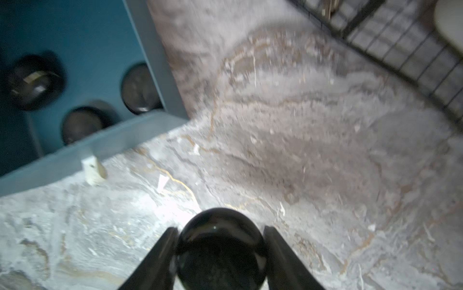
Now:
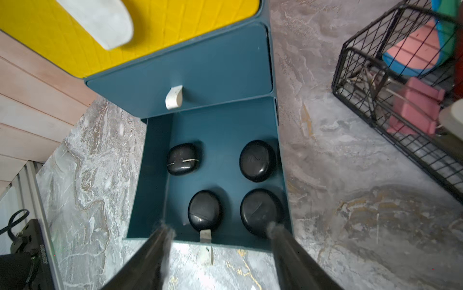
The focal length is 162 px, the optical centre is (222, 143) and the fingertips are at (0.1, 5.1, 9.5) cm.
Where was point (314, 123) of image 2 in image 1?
out of view
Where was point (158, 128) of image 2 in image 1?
out of view
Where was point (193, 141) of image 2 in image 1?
[38, 52]
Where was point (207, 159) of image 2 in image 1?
[71, 72]
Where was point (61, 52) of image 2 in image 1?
out of view
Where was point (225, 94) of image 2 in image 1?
out of view
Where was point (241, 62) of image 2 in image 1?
out of view
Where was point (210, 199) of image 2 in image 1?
[87, 116]
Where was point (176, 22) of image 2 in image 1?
out of view
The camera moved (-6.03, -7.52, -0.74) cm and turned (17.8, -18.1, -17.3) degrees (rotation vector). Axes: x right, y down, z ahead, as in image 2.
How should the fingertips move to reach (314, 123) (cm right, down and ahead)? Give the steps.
Same point in image 1: out of view, so can't triangulate
Depth ~ 21.6 cm
Right of the camera ~ 12.3 cm
Down from the camera ~ -2.4 cm
From the fingertips = (right, down, depth) - fingertips = (12.3, -2.4, 21.6) - (0.1, 5.1, 9.5) = (12.2, -7.5, 12.1) cm
Would the fingertips close on that exact spot? no
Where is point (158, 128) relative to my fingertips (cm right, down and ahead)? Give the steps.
Same point in image 1: out of view, so can't triangulate
Depth ~ 25.0 cm
Right of the camera ~ -9.8 cm
Down from the camera ~ -2.1 cm
From the fingertips = (right, down, depth) - fingertips = (-9.8, -2.1, 25.0) - (0.1, 5.1, 9.5) = (-9.9, -7.2, 15.5) cm
Would the fingertips close on that exact spot? no
